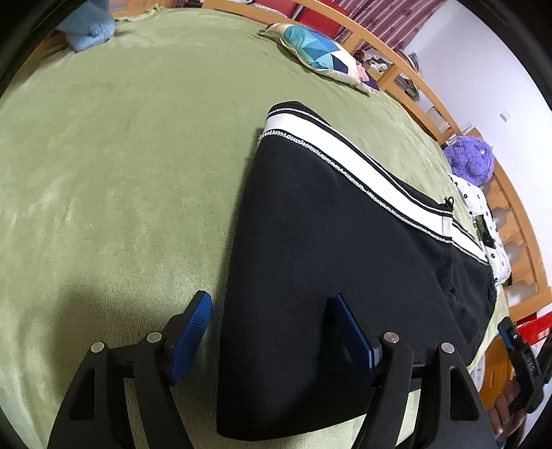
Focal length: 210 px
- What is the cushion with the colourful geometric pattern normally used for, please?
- Resting or leaning on comfortably
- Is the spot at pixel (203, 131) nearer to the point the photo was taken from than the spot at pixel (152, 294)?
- No.
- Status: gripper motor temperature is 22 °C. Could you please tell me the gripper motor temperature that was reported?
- 22 °C
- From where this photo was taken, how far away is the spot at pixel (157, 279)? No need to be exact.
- Approximately 10 cm.
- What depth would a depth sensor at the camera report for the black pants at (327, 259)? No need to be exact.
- Approximately 13 cm.
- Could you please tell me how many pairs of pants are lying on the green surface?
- There is one pair of pants on the green surface.
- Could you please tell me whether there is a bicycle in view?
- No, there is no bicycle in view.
